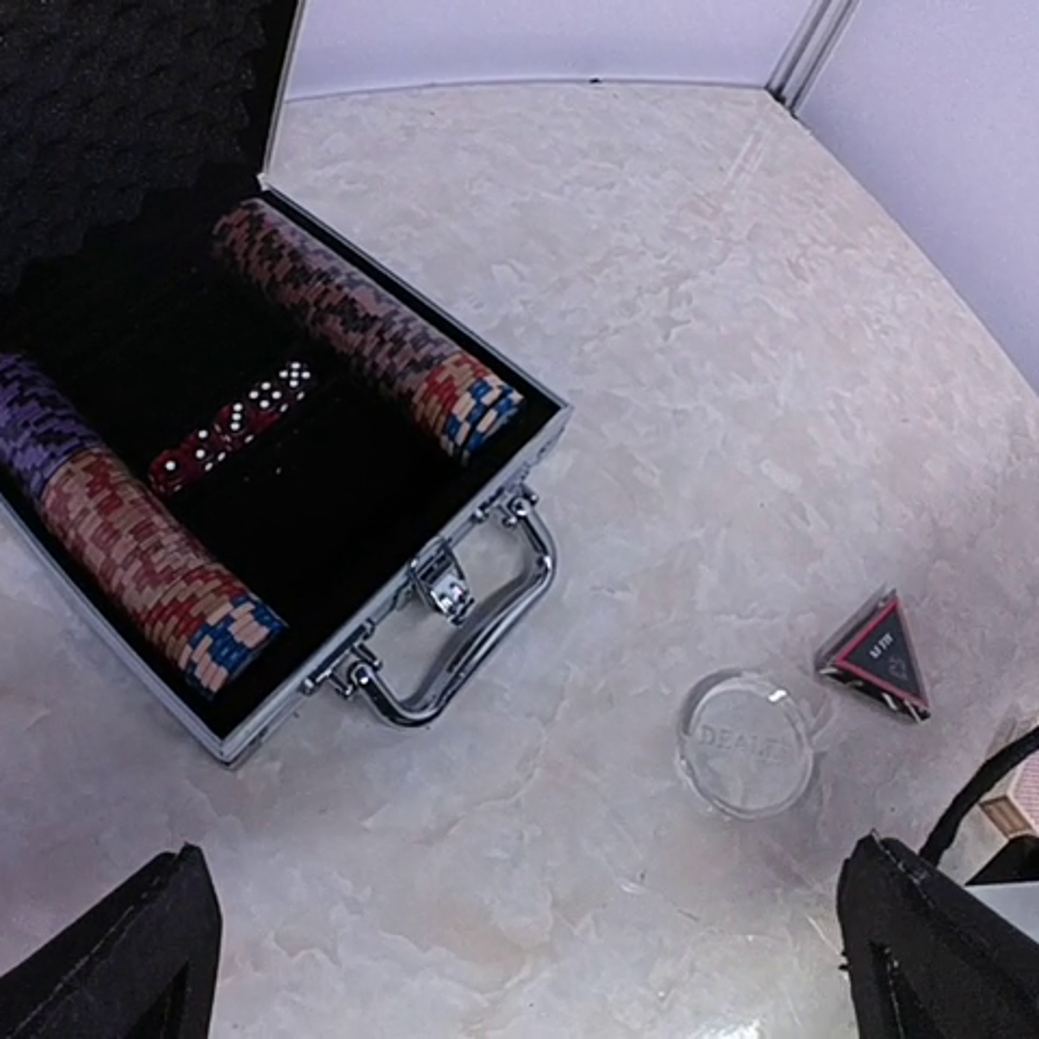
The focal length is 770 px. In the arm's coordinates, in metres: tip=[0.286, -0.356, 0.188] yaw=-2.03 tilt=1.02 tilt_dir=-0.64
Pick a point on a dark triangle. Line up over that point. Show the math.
Dark triangle: pixel (884, 654)
Going straight down, the gripper lands at: (391, 919)
Offset right in the image ≈ 0.227 m
Offset up in the image ≈ 0.109 m
Image right, in the arm's axes = (cos(yaw), sin(yaw)) = (cos(-2.03), sin(-2.03)) = (-0.443, -0.896)
Image up, in the arm's axes = (-sin(yaw), cos(yaw)) = (0.896, -0.443)
Move = offset right × image right + offset up × image up = 0.227 × (-0.443, -0.896) + 0.109 × (0.896, -0.443) = (-0.003, -0.252) m
Goal = tip + move = (0.286, -0.356) + (-0.003, -0.252) = (0.283, -0.608) m
Distance to move = √((-0.003)² + (-0.252)²) = 0.252 m
Already lined up (within 0.02 m)? 0.252 ≥ 0.02, so no
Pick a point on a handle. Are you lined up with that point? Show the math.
Handle: pixel (503, 611)
Going straight down, the gripper lands at: (391, 919)
Offset right in the image ≈ 0.039 m
Offset up in the image ≈ 0.118 m
Image right, in the arm's axes = (cos(yaw), sin(yaw)) = (cos(-2.03), sin(-2.03)) = (-0.443, -0.896)
Image up, in the arm's axes = (-sin(yaw), cos(yaw)) = (0.896, -0.443)
Move = offset right × image right + offset up × image up = 0.039 × (-0.443, -0.896) + 0.118 × (0.896, -0.443) = (0.088, -0.087) m
Goal = tip + move = (0.286, -0.356) + (0.088, -0.087) = (0.374, -0.443) m
Distance to move = √(0.088² + (-0.087)²) = 0.124 m
Lined up (within 0.02 m)? 0.124 ≥ 0.02, so no
